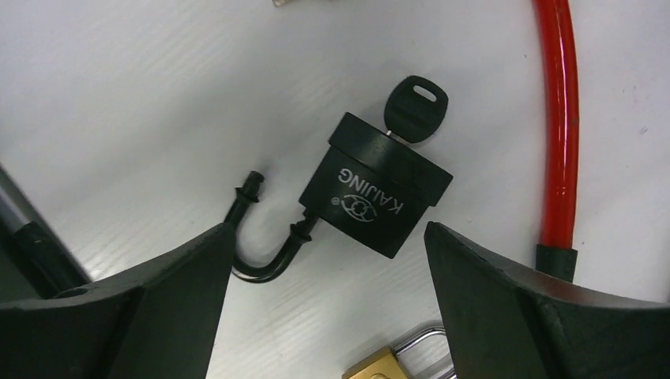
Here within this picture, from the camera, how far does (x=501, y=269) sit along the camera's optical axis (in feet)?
0.30

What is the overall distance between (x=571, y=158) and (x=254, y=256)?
165 mm

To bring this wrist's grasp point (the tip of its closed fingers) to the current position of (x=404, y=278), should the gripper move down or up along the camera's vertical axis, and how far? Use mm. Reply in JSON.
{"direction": "down", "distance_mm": 29}

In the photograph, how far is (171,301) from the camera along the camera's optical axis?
0.09m

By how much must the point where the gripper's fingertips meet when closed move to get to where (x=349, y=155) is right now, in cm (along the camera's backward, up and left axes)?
(-0.3, 3.2, -0.9)

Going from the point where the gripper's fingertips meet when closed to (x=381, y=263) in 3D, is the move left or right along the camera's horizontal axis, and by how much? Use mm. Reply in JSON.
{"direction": "right", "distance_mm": 27}

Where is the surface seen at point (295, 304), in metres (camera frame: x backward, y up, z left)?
(-0.183, -0.061, 0.020)

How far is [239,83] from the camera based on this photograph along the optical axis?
0.568ft

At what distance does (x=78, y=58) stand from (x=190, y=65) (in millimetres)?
59

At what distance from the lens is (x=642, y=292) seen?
17.6 cm

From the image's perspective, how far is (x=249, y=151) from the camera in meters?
0.18

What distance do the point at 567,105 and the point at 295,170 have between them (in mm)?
135

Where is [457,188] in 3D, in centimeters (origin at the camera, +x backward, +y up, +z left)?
(-17.4, 0.1, -6.3)

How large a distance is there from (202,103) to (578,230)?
8.03 inches

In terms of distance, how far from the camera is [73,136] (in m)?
0.18

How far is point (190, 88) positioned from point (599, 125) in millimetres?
207

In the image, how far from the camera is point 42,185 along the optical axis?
0.18m

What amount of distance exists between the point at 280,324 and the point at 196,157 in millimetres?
99

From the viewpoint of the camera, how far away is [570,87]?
0.523 feet

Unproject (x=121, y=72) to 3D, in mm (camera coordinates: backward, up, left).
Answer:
(-175, 61, 109)

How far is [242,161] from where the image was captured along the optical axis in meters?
0.18

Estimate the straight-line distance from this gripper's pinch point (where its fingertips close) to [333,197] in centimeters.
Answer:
1.5
